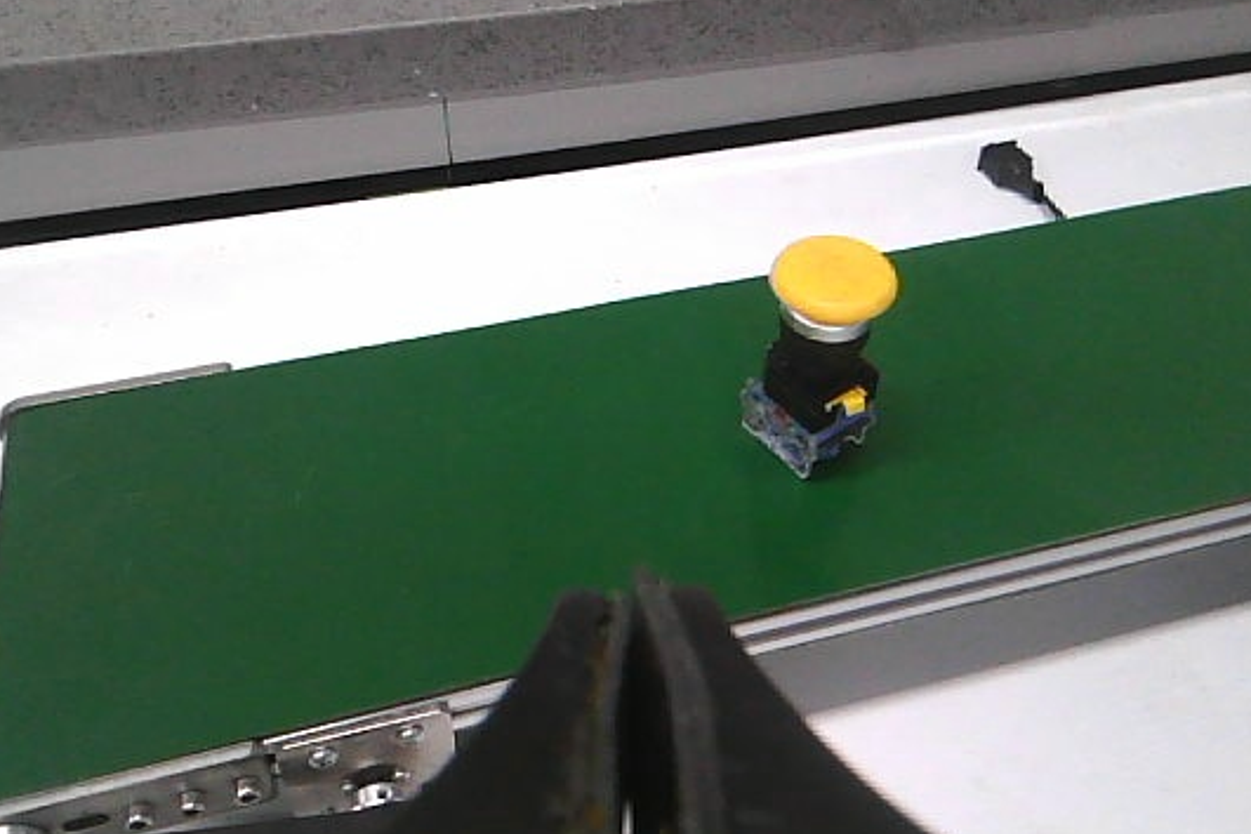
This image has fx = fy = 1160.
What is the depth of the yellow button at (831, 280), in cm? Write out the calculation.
Actual size ≈ 3.6 cm
Opposite edges: (771, 280), (896, 280)
Size in pixels = 896 - 771 = 125 px
Distance = focal length · actual size / size in pixels = 1160 · 3.6 / 125 = 33.4 cm
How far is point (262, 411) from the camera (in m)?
0.410
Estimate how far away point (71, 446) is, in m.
0.396
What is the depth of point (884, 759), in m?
0.404
